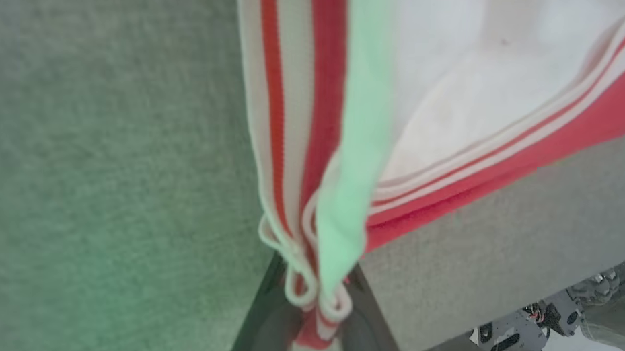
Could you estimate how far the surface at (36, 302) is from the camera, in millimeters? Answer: Around 93 millimeters.
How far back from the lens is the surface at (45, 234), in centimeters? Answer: Around 8.6 centimeters.
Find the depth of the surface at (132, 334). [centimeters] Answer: Around 10.5 centimeters.
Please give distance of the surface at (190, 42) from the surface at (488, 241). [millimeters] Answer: Around 132 millimeters.
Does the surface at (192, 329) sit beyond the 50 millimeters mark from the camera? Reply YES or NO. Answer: YES.
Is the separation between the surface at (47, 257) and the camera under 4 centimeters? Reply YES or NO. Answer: NO.
